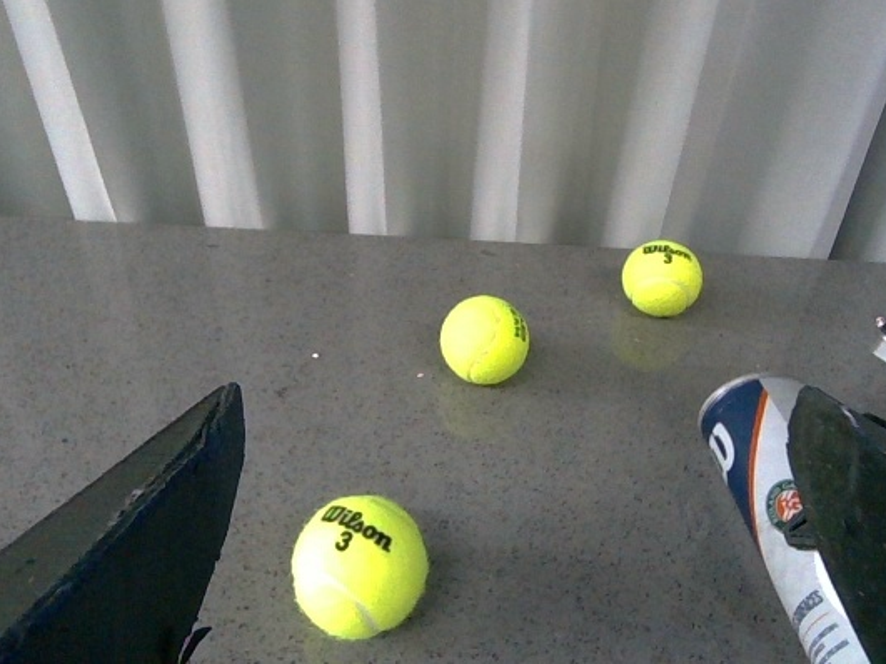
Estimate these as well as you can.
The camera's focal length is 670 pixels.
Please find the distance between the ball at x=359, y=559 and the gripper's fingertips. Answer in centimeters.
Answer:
About 24.6 centimeters
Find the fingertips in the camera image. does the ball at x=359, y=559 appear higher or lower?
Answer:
Lower
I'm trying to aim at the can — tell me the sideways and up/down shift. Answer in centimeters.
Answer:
Right: 15.0 centimeters and down: 17.5 centimeters
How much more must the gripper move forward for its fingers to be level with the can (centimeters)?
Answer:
About 19.3 centimeters
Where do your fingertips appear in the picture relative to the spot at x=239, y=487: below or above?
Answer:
Above
